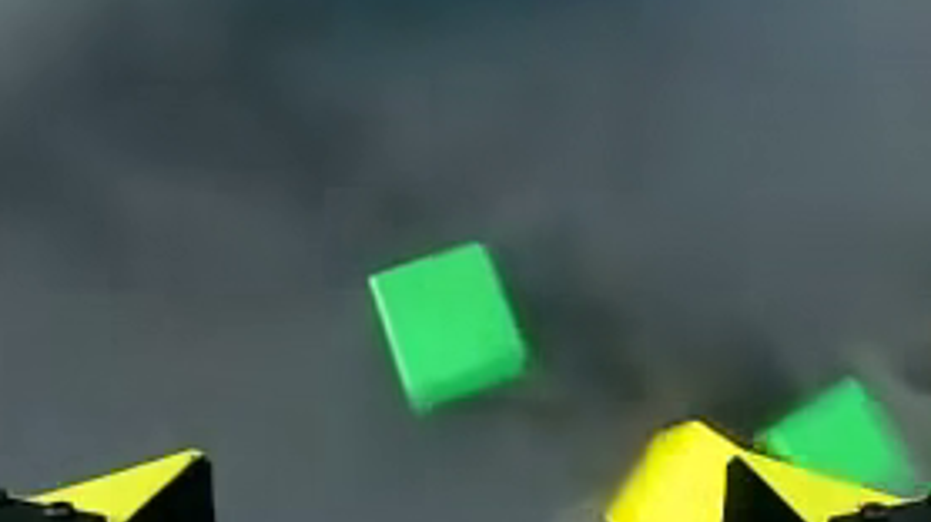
Input: Is the breadth of the green cube smaller than 50 mm?
A: Yes
B: No
Output: A
Input: What depth does the camera see the black table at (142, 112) at?
A: 52 mm
B: 446 mm
C: 218 mm
D: 107 mm
Output: C
Input: How far is the green cube from me, looking through this camera?
A: 95 mm
B: 55 mm
C: 165 mm
Output: C
Input: I want to know how far the green cube at (443, 329) is from the black table.
A: 242 mm
B: 136 mm
Output: B
